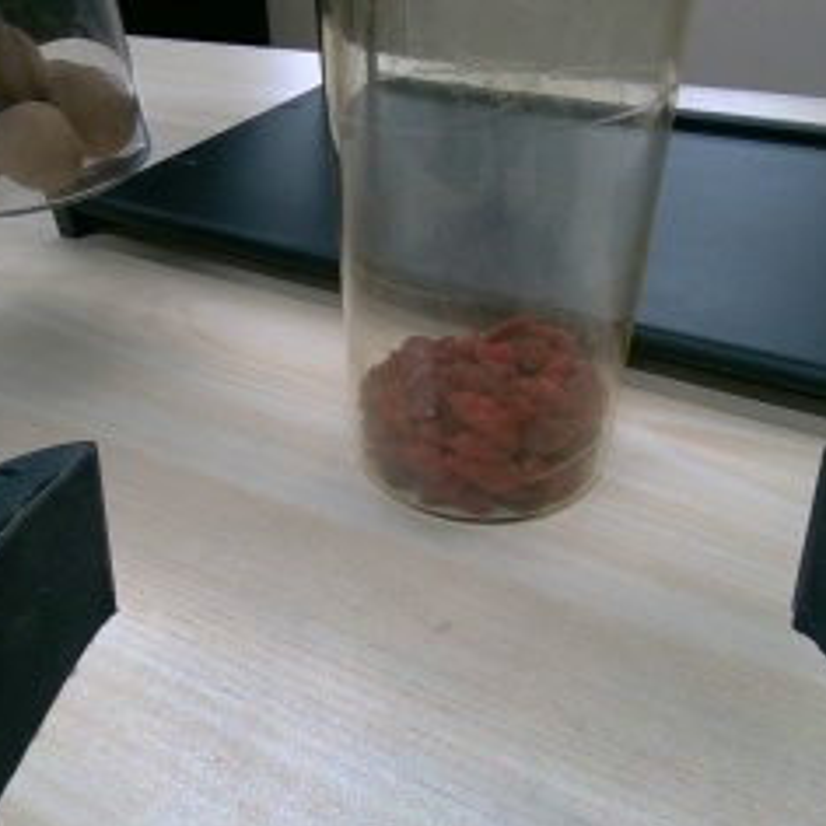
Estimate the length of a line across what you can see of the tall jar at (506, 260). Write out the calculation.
True span ≈ 6.1 cm
Edges: (344, 260), (645, 260)
Span in pixels = 645 − 344 = 301 px
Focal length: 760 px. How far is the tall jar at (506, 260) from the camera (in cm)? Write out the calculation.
Depth = focal length × true span ÷ span in pixels = 760 × 6.1 ÷ 301 = 15.4 cm
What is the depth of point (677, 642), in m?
0.15
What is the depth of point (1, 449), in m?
0.20
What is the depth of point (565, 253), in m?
0.14
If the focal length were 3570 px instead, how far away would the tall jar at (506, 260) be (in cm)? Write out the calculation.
Depth = focal length × true span ÷ span in pixels = 3570 × 6.1 ÷ 301 = 72.3 cm
